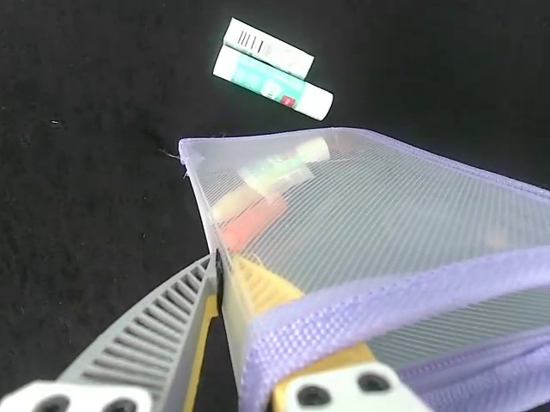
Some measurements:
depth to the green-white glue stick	11 inches
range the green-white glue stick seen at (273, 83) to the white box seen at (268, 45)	1 inch
